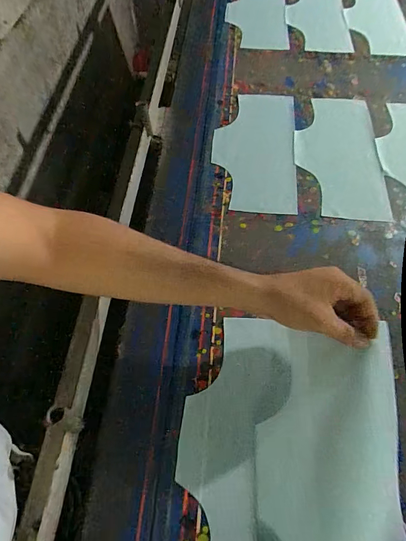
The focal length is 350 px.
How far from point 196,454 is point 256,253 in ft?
0.96

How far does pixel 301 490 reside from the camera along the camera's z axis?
376 mm

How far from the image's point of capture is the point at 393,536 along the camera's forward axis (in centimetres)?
33.4

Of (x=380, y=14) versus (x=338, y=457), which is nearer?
(x=338, y=457)

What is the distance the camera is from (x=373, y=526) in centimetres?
34.3

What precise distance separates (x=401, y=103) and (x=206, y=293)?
2.248 feet

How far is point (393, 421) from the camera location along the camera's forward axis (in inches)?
14.80

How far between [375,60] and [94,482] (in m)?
1.02

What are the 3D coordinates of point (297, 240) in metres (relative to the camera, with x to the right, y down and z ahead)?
(0.150, -0.048, 0.563)

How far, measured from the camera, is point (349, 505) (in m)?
0.36

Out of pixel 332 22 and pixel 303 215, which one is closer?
pixel 303 215

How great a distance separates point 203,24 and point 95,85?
603 millimetres

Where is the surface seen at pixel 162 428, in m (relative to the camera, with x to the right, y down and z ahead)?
(-0.048, 0.188, 0.421)

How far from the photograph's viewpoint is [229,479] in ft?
1.29

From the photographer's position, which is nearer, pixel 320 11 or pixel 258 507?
pixel 258 507

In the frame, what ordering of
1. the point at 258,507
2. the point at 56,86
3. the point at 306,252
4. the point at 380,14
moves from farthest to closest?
1. the point at 56,86
2. the point at 380,14
3. the point at 306,252
4. the point at 258,507

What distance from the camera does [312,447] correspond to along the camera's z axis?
15.42 inches

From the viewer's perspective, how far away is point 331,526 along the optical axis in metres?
0.35

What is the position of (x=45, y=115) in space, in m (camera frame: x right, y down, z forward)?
(-0.544, -0.538, 1.229)

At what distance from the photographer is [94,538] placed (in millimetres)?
372

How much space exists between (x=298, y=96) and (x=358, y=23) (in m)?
0.42

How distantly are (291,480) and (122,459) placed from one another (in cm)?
18.9

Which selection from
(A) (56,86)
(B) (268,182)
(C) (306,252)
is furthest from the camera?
(A) (56,86)
